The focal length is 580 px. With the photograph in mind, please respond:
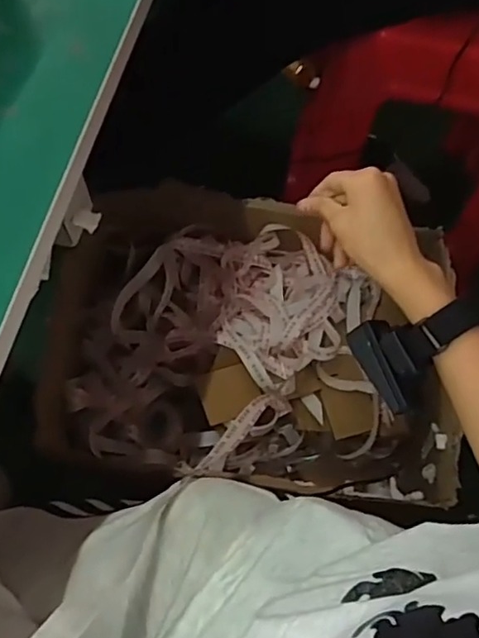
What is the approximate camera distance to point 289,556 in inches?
15.79

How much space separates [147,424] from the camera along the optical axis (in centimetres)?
82.8

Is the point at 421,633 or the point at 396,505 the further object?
the point at 396,505

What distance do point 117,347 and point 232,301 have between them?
0.174 meters

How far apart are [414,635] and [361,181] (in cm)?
30.1

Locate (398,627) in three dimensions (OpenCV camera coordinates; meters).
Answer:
(0.065, 0.127, 0.242)

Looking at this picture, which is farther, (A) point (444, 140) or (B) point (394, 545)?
(A) point (444, 140)

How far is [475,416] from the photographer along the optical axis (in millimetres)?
395

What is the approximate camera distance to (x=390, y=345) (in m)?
0.416

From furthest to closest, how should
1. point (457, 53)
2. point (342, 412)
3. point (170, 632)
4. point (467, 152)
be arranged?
point (467, 152)
point (342, 412)
point (457, 53)
point (170, 632)

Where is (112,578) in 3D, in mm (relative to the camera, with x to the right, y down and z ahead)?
(-79, 160, 361)

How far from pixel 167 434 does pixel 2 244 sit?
51.3 cm

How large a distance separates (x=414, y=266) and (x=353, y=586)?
21.5 centimetres

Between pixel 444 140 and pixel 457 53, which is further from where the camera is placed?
pixel 444 140

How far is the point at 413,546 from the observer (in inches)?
14.96

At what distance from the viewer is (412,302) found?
0.417m

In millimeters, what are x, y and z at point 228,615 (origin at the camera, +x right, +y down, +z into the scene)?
(-7, 193, 384)

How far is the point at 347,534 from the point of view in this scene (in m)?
0.409

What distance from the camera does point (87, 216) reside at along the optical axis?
0.429 meters

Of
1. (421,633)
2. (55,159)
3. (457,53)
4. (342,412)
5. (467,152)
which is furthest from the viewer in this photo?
(467,152)

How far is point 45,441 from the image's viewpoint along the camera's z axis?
0.699 metres

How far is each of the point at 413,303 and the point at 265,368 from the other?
0.380 meters

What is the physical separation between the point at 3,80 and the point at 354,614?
1.248ft
